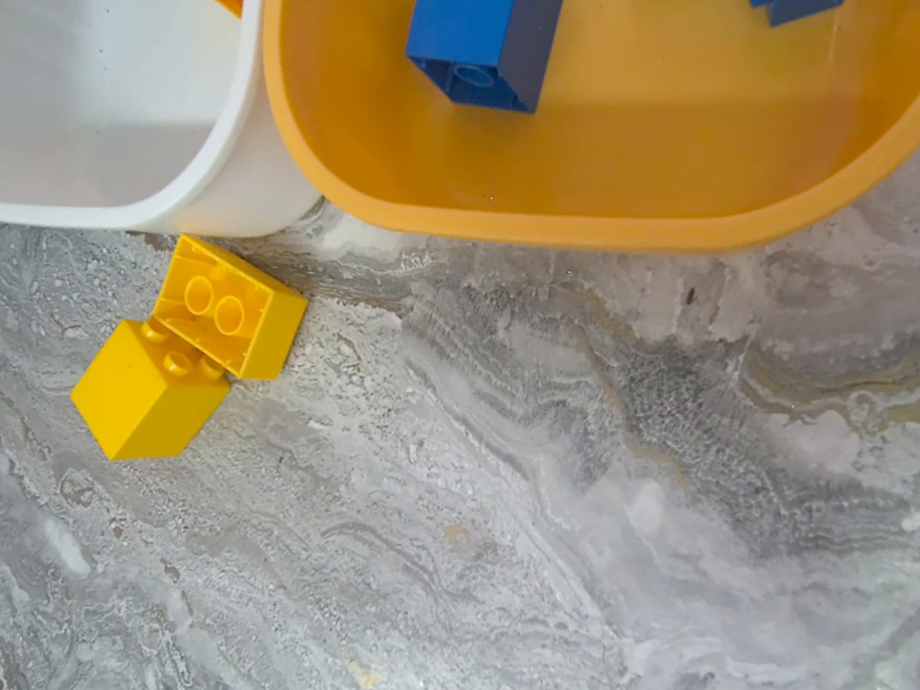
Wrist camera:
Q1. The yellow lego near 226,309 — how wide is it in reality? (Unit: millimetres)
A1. roughly 36 mm

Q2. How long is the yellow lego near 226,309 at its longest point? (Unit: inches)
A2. roughly 2.1 in

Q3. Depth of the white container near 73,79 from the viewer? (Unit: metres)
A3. roughly 0.275 m

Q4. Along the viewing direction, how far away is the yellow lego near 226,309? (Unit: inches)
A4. roughly 9.1 in

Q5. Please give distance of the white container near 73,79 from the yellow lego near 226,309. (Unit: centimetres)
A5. roughly 13.8 cm

